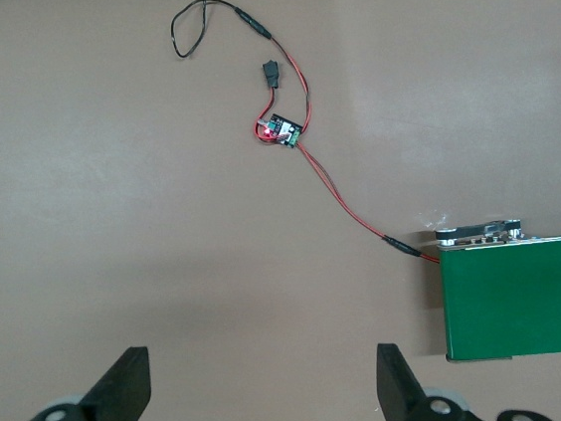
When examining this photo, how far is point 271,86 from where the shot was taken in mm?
565

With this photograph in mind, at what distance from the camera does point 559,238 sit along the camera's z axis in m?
0.485

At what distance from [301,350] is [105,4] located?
0.608m

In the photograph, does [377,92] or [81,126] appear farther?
[81,126]

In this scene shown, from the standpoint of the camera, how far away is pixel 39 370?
63.4 cm

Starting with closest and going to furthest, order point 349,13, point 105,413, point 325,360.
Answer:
point 105,413 → point 349,13 → point 325,360

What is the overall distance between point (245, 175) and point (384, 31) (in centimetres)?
29.3

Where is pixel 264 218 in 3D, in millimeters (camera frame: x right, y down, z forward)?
(-24, 12, 585)

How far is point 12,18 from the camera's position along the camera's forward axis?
1.968ft

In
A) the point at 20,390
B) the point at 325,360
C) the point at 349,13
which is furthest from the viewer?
the point at 20,390

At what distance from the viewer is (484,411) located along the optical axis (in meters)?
0.576

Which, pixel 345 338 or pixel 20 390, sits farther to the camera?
pixel 20 390

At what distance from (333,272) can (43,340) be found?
483mm

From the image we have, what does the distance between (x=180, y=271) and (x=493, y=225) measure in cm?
45.9

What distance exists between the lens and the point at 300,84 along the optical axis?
0.568m

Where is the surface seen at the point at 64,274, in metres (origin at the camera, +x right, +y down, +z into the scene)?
(-0.345, 0.102, 0.620)

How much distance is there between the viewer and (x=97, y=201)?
0.607 metres

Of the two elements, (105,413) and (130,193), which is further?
(130,193)

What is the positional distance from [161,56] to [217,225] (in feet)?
0.884

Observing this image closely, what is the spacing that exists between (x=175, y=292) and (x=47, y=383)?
26.9 cm

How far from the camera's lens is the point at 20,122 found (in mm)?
610

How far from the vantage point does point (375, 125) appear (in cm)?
56.3

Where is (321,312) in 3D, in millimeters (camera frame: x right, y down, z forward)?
(63, 154, 586)
